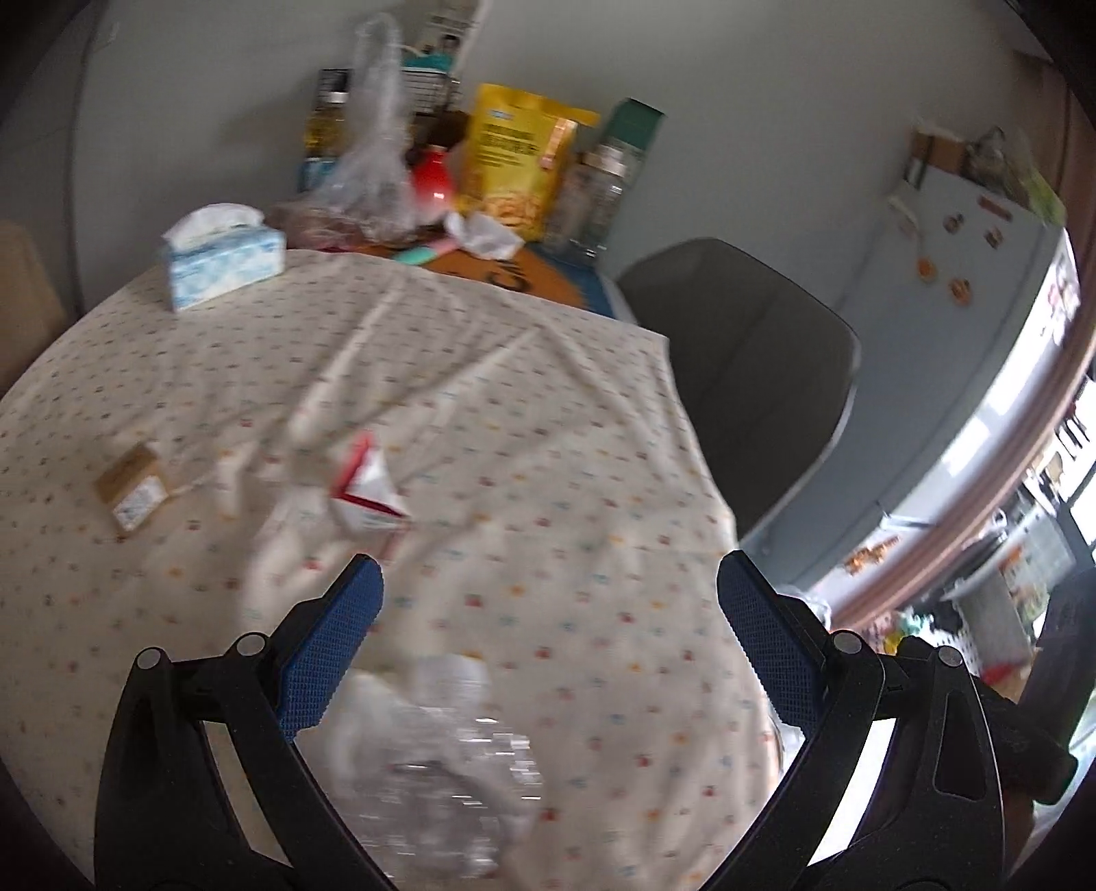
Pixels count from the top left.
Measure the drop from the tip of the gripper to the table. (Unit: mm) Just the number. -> 98
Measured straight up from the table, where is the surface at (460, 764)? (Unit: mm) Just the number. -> 27
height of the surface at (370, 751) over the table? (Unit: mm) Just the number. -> 37
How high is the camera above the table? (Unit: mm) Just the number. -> 204
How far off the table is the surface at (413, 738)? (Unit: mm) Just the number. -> 40
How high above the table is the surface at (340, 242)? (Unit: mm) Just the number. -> 16
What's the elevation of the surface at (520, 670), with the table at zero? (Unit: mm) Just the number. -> 0
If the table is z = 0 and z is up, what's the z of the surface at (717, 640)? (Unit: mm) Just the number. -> 0
